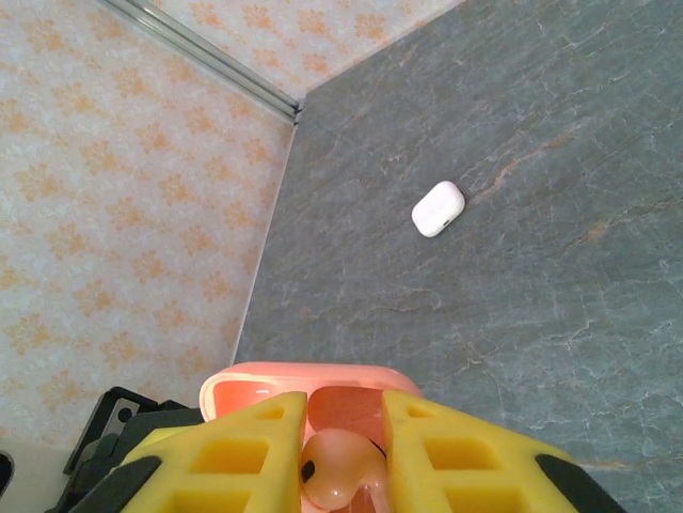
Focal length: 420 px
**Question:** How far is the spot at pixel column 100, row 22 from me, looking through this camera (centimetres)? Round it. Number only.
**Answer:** 68

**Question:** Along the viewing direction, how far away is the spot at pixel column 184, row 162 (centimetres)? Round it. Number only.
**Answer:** 75

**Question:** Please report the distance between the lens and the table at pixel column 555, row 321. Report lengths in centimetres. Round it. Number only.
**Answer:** 33

